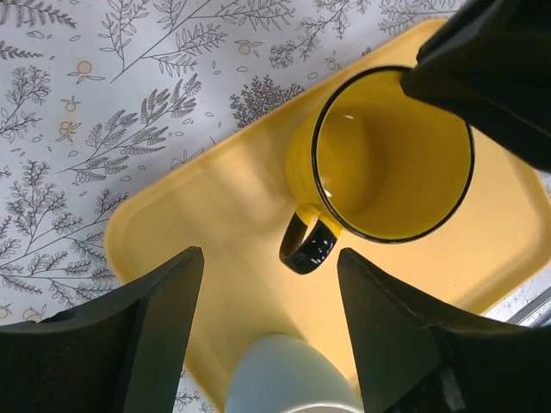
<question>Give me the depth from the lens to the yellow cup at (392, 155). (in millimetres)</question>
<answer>236</answer>
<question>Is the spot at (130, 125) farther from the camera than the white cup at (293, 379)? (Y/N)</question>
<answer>Y</answer>
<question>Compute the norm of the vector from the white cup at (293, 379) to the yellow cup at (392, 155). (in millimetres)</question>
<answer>160</answer>
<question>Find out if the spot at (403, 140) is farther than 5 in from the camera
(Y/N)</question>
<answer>Y</answer>
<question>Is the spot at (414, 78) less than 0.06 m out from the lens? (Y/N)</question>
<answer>N</answer>
